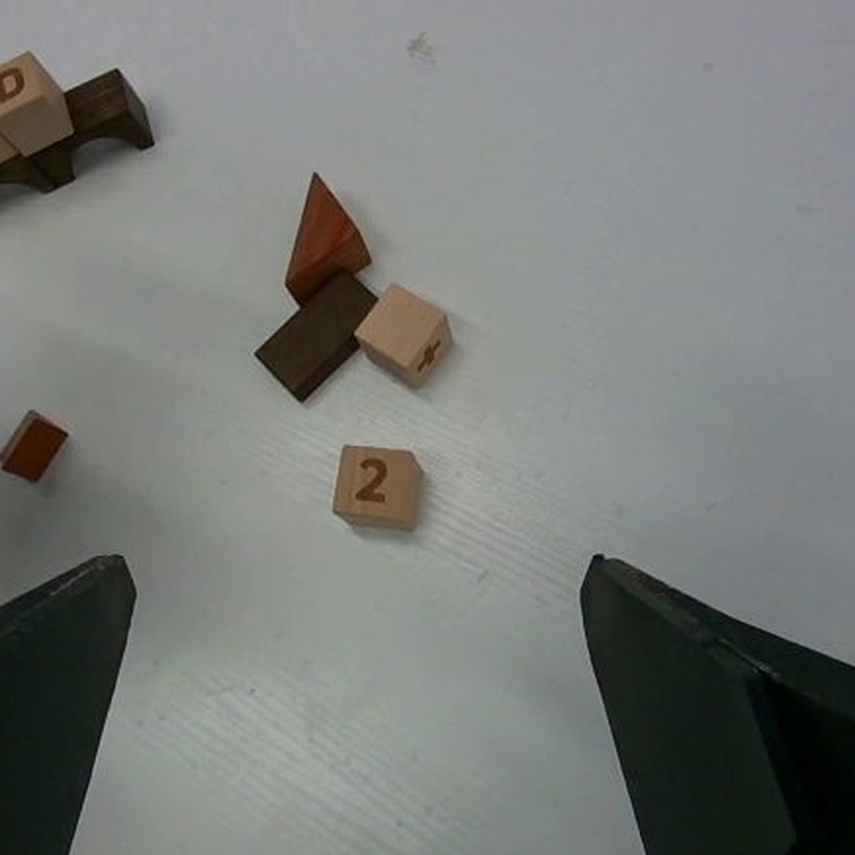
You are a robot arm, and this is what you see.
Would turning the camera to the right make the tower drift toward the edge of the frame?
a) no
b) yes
b)
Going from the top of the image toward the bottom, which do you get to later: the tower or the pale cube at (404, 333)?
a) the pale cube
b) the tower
a)
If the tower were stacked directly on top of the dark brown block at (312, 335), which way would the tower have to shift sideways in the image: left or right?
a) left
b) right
b)
